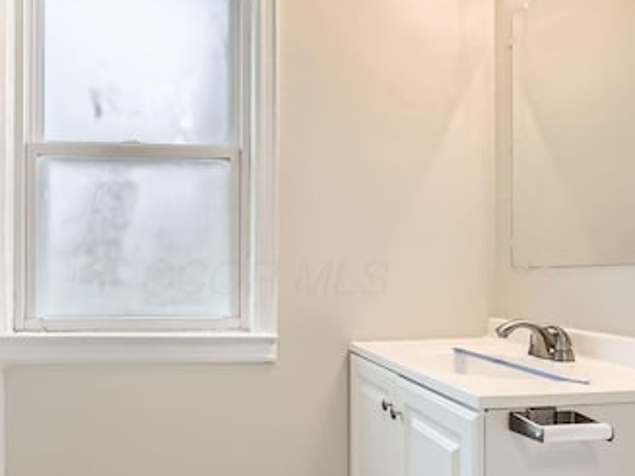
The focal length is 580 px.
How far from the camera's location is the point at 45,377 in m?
1.64

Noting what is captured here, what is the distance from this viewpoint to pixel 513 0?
1920 mm

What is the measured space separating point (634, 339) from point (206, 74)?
143 centimetres

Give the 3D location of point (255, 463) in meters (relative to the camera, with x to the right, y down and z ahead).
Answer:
(-0.20, 0.71, 1.75)

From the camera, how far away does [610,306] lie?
148cm

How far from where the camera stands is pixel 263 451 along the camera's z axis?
176 centimetres

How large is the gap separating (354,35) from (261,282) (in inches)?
33.0

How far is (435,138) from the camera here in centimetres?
194

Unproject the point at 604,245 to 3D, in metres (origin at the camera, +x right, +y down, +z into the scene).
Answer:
(0.71, 0.02, 1.50)

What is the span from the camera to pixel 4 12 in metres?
1.68

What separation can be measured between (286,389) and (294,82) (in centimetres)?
96

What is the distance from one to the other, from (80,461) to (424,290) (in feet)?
3.95

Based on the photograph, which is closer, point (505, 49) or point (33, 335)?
point (33, 335)

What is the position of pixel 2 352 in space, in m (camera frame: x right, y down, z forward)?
(-0.93, 0.34, 1.60)

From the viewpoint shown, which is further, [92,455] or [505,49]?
[505,49]

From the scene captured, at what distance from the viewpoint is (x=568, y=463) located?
3.62ft

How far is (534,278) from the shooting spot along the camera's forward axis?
176 centimetres

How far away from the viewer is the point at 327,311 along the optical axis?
1834mm

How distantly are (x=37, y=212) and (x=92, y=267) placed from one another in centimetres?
24

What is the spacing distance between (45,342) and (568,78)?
5.43ft
